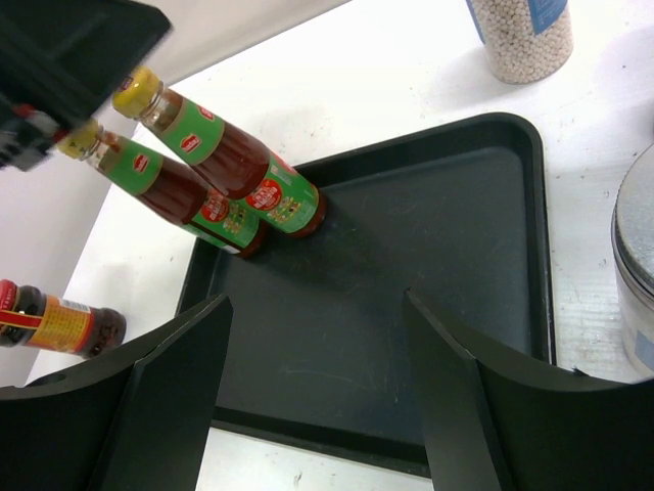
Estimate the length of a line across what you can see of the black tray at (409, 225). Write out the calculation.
Physical size ≈ 25.1 cm
Edges: (340, 153), (427, 468)
Size in the image = √((427 − 340)² + (468 − 153)²) = 327 px
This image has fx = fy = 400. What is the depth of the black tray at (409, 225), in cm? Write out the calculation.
Distance = focal length × physical size ÷ size in the image = 400 × 25.1 ÷ 327 = 30.7 cm
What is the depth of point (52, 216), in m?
0.689
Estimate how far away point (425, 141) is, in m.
0.317
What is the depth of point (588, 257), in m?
0.238
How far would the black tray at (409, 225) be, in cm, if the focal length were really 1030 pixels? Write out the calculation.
Distance = focal length × physical size ÷ size in the image = 1030 × 25.1 ÷ 327 = 79.1 cm
